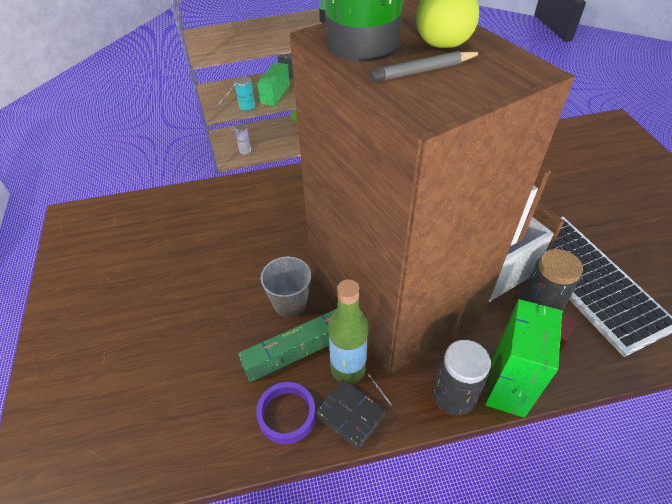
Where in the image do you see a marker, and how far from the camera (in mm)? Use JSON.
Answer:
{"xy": [420, 65], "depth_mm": 541}

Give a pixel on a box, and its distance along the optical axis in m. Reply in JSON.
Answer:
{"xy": [525, 358], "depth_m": 0.669}

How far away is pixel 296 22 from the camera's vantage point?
6.511 ft

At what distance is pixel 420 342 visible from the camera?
813 millimetres

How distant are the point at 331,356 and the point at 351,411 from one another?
3.53 inches

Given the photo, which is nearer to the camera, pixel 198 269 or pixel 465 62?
pixel 465 62

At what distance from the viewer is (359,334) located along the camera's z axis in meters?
0.72

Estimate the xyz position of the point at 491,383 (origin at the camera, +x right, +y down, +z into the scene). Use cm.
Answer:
(24.8, 21.0, 78.7)

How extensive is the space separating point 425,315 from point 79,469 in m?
0.58

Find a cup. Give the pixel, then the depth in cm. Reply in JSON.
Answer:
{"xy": [287, 283], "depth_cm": 93.7}

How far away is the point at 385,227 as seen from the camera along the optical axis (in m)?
0.61

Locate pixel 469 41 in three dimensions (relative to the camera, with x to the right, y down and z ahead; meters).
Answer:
(0.162, -0.254, 0.596)

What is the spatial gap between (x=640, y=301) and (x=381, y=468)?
2.562 feet

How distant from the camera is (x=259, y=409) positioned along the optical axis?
77.4cm

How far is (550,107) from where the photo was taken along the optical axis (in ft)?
1.82

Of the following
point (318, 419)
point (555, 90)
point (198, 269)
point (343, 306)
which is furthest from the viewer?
point (198, 269)

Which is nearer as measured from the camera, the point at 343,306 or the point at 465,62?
the point at 465,62

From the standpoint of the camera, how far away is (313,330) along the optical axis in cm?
84.2

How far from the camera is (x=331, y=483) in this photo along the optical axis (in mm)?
1303

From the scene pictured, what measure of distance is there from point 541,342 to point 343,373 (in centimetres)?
30.4
